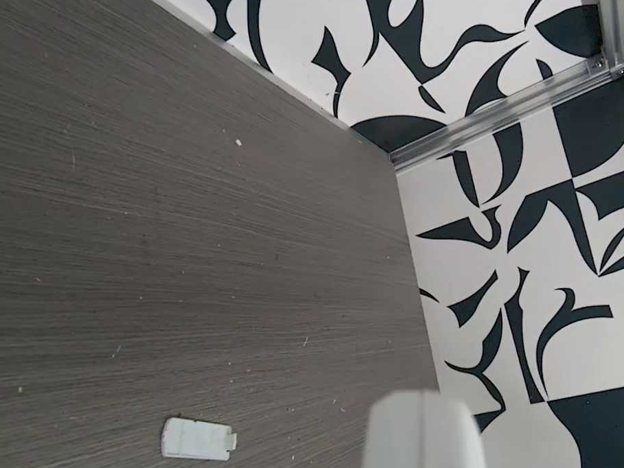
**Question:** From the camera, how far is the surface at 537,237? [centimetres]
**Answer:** It's roughly 73.3 cm from the lens.

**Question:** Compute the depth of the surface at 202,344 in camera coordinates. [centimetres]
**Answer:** Somewhere near 40.8 cm.

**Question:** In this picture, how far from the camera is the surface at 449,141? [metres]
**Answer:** Close to 0.847 m.

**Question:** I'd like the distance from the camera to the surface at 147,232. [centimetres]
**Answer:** Looks like 40.4 cm.

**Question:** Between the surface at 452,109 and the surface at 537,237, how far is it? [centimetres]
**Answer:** I'd say 26.0 cm.

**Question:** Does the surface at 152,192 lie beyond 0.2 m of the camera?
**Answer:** Yes.

